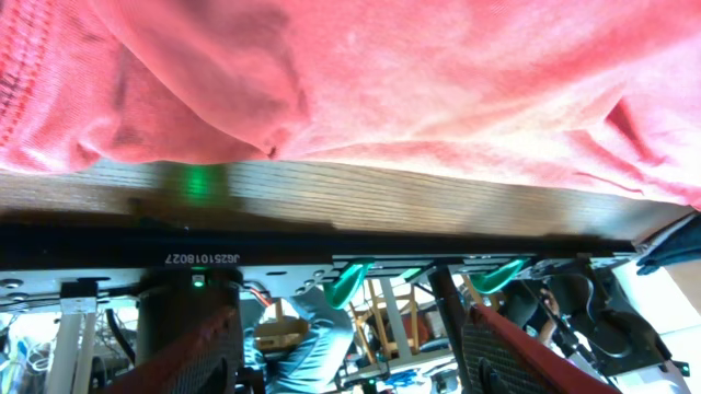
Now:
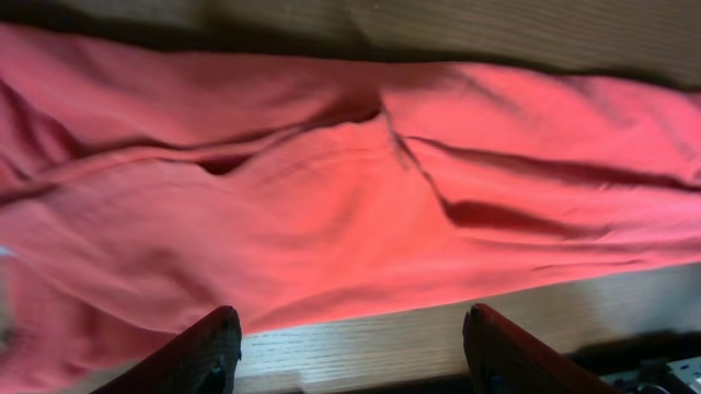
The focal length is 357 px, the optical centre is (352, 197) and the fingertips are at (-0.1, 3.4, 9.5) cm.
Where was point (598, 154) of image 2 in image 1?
out of view
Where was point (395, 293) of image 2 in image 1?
[466, 159]
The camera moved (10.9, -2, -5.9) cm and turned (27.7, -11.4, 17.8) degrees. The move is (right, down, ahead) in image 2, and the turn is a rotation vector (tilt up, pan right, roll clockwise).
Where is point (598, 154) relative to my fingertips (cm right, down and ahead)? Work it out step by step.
In image 1: out of view, so can't triangulate
Estimated depth ≈ 26.5 cm
Right of the camera ≈ 18.5 cm
Down from the camera ≈ -3.2 cm
Offset = (right, down, depth) - fingertips = (18.5, -3.2, 26.5) - (-0.1, 3.4, 9.5) = (18.6, -6.6, 17.0) cm
If I closed now, would that point be between the fingertips? no
